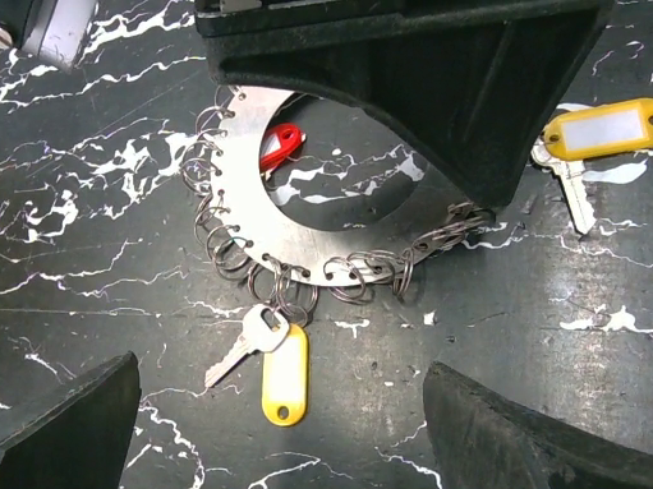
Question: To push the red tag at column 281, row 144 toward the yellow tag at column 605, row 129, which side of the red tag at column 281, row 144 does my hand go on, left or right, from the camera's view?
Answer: left

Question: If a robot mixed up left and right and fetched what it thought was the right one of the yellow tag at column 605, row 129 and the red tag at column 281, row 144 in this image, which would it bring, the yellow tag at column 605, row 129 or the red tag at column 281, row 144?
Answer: the red tag

